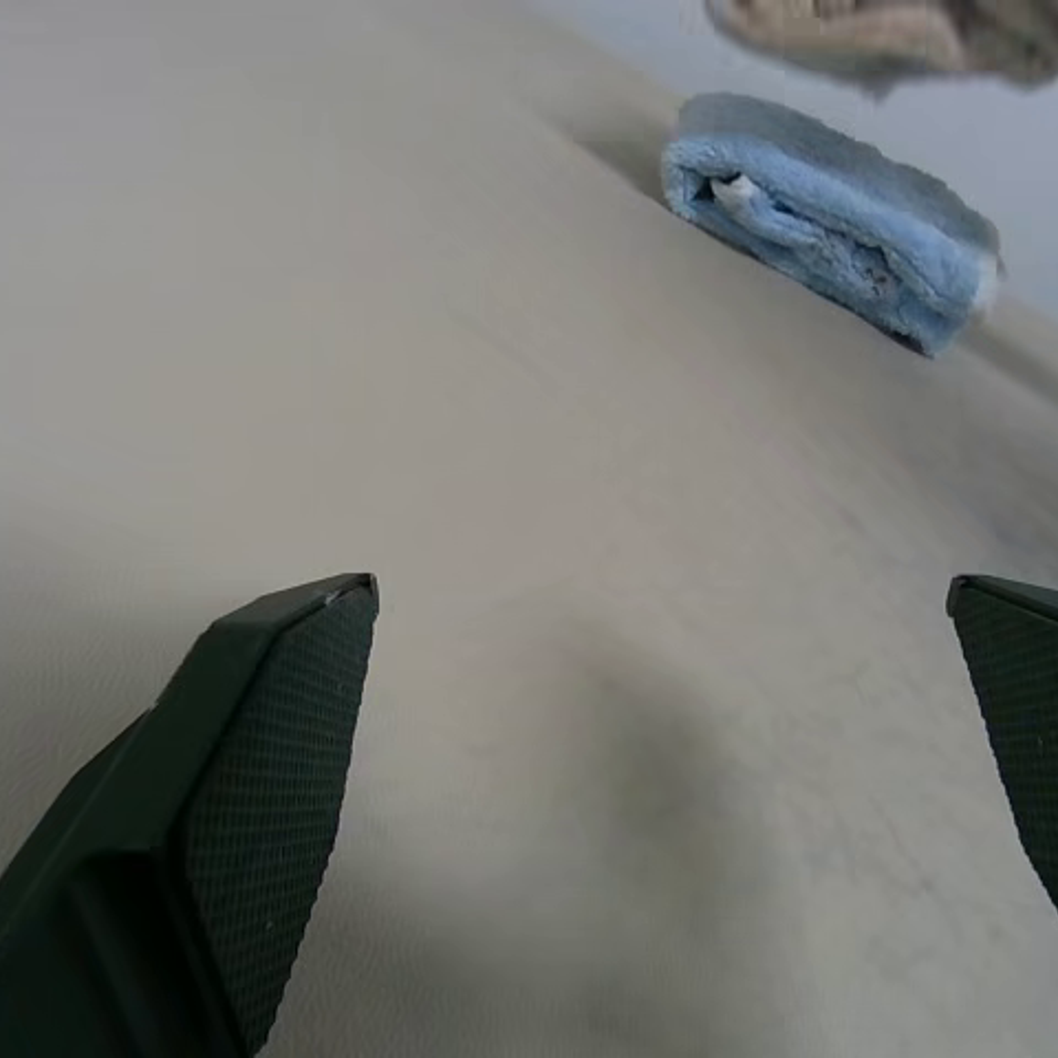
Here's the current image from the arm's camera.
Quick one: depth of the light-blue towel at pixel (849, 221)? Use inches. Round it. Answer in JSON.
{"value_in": 15}

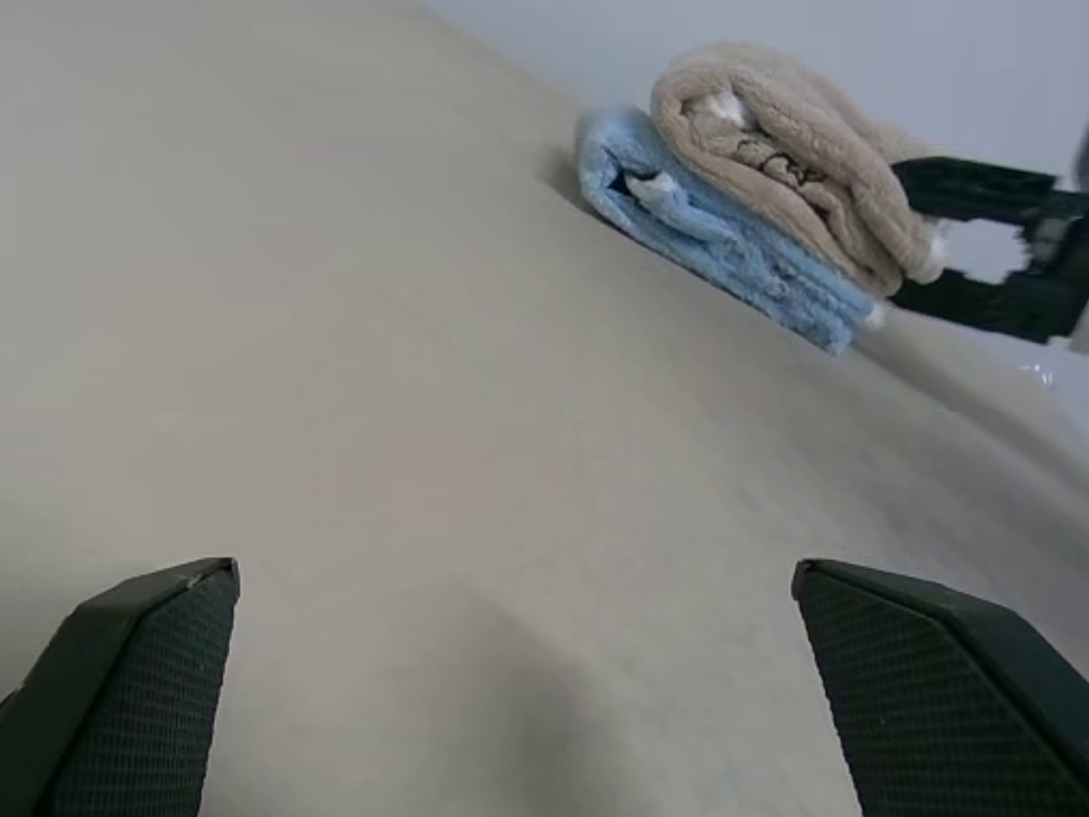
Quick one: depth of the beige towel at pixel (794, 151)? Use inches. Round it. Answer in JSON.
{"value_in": 13}

